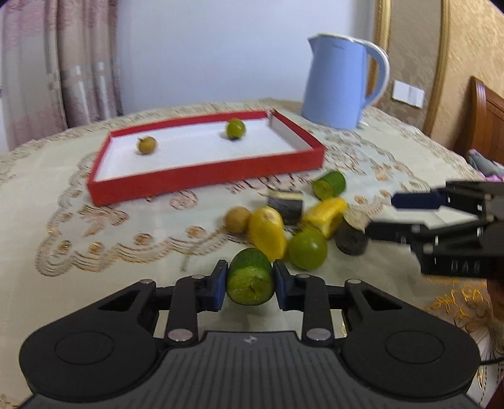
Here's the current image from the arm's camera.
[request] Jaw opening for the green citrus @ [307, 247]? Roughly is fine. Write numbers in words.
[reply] three centimetres
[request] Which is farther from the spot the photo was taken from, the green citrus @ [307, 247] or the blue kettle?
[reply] the blue kettle
